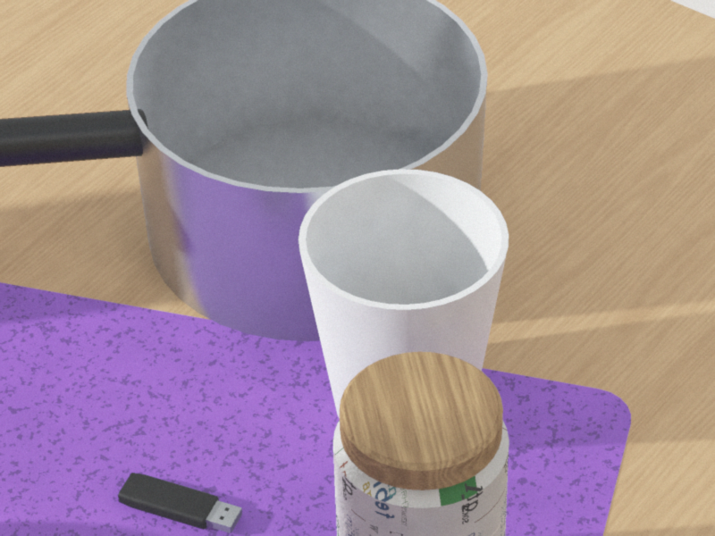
The physical length of the USB stick at (178, 503) comes to roughly five centimetres.
In the real scene, the cup at (401, 263) and the USB stick at (178, 503) are separated by fifteen centimetres, point to point.
